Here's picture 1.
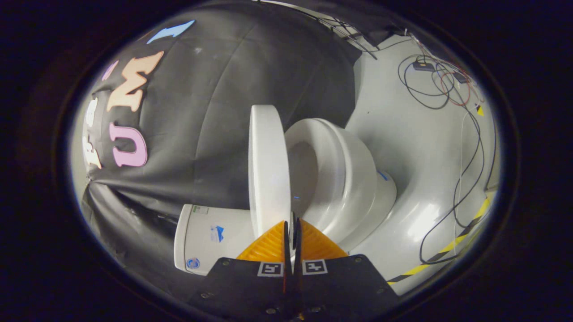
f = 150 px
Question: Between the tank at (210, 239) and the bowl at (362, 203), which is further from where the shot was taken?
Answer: The tank

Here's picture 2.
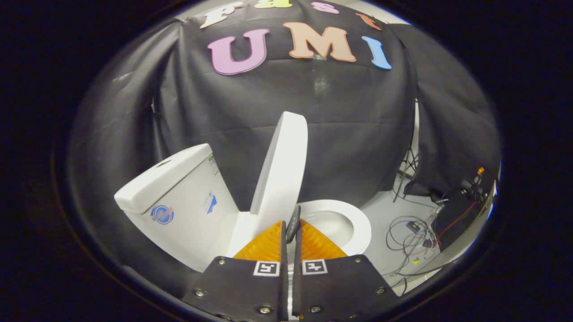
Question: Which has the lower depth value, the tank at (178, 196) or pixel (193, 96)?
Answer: The tank at (178, 196)

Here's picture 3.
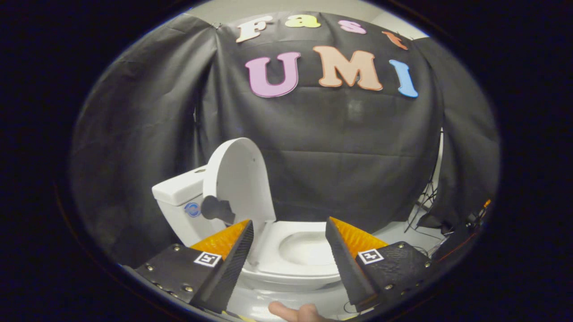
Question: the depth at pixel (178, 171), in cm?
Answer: 62.7 cm

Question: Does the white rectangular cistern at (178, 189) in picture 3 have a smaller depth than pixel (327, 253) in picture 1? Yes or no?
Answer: No

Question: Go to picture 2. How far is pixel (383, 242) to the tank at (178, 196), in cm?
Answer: 108.6 cm

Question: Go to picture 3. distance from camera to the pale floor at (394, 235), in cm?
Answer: 85.7 cm

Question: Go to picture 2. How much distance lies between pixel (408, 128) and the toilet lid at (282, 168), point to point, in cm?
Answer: 105.6 cm

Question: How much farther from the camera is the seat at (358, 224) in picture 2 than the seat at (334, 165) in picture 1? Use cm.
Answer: 19.2 cm

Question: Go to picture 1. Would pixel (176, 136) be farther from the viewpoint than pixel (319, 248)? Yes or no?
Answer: Yes

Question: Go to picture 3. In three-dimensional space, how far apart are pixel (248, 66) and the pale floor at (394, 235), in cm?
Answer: 177.4 cm

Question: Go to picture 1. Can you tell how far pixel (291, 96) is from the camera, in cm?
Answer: 60.6 cm

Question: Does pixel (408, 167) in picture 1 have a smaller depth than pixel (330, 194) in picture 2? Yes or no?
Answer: Yes

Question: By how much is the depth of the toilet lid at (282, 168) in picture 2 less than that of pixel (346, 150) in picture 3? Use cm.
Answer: 60.6 cm

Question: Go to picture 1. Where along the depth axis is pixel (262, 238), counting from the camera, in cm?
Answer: 10.5 cm

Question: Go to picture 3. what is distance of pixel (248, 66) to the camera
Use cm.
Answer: 68.0 cm

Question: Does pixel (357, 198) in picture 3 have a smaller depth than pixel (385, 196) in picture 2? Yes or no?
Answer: Yes

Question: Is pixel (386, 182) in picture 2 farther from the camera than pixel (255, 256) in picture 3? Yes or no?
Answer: Yes

